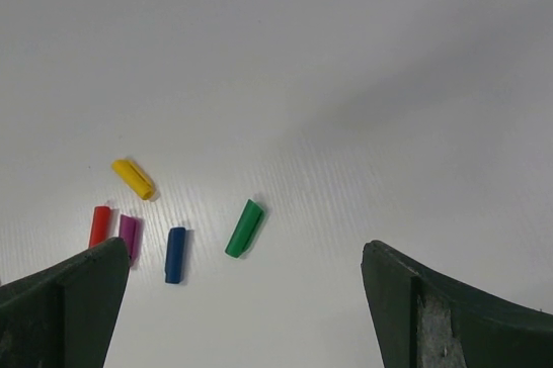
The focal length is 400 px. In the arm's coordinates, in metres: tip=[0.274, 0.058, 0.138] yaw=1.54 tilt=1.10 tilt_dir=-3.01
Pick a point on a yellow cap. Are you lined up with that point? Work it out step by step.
Yellow cap: pixel (127, 169)
Where the gripper would land if lowered straight down: (314, 259)
Error right in the image ≈ -0.146 m
Error up in the image ≈ 0.072 m
Image right, in the arm's axes = (cos(yaw), sin(yaw)) = (cos(1.54), sin(1.54)) = (0.031, 1.000)
Image up, in the arm's axes = (-sin(yaw), cos(yaw)) = (-1.000, 0.031)
Move = error right × image right + error up × image up = -0.146 × (0.031, 1.000) + 0.072 × (-1.000, 0.031) = (-0.077, -0.144) m
Target = tip + move = (0.274, 0.058) + (-0.077, -0.144) = (0.197, -0.086) m
Length of the move = √((-0.077)² + (-0.144)²) = 0.163 m
Lined up (within 0.02 m)? 0.163 ≥ 0.02, so no
